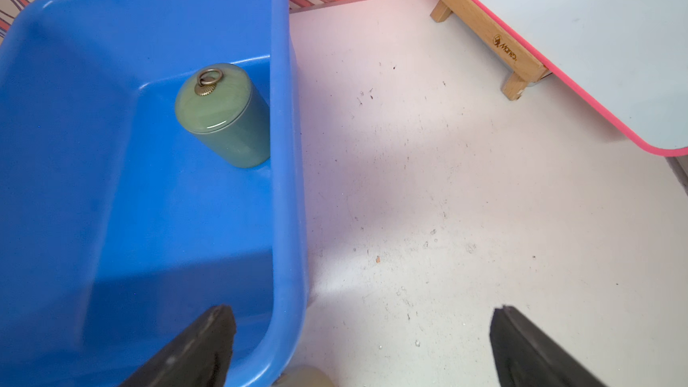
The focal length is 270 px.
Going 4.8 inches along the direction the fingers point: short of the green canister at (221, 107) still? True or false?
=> true
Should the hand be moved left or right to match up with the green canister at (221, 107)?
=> left
